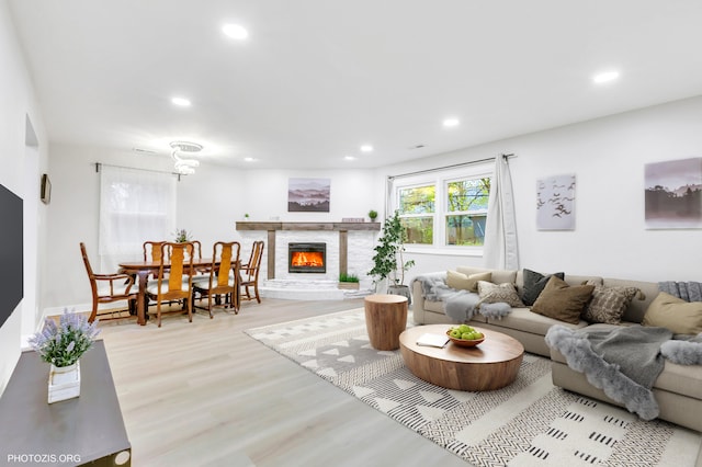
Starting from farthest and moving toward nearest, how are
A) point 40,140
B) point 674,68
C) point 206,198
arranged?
point 206,198, point 40,140, point 674,68

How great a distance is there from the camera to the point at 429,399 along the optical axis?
7.72 feet

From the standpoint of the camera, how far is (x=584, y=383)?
2375 millimetres

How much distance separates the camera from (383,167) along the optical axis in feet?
21.5

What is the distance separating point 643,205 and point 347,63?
335 centimetres

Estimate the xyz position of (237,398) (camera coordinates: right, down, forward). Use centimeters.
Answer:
(-81, 117, 236)

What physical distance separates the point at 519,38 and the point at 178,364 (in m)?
3.73

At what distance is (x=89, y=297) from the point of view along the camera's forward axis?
5105 millimetres

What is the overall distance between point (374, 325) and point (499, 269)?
222 cm

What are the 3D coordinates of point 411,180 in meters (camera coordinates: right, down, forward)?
(1.11, -0.97, 6.08)

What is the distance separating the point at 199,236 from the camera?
625 centimetres

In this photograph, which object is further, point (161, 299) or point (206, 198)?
point (206, 198)

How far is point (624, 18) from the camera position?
2.05 m

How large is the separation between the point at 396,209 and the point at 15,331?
5.23 m

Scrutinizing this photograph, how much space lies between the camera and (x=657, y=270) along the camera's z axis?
11.0ft

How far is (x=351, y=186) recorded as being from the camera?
6758 mm

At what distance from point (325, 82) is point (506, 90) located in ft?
5.52

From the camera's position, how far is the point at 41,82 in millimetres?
2977

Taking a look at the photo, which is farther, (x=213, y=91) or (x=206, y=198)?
(x=206, y=198)

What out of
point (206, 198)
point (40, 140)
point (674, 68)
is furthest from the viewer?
point (206, 198)

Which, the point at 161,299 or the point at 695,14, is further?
the point at 161,299

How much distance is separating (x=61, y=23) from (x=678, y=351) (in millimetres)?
4478

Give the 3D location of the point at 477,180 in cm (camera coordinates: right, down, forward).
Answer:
(195, -82, 511)
